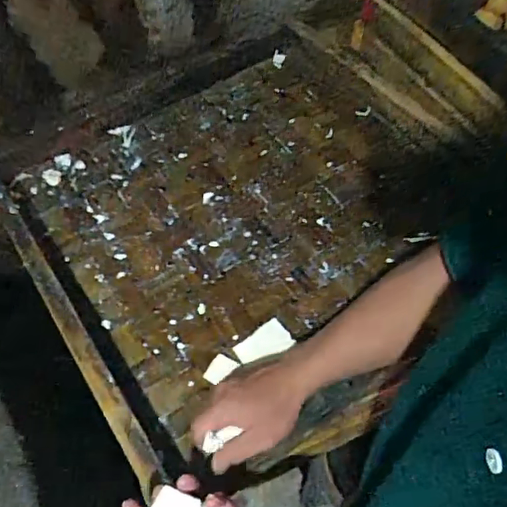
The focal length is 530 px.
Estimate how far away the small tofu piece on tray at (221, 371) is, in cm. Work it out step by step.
Opposite edges: (230, 358), (207, 381)
Physical size ≈ 4.0 cm
Size in the image = √((230 − 207)² + (381 − 358)²) = 33 px
Depth = focal length × physical size ÷ size in the image = 530 × 4.0 ÷ 33 = 64.2 cm
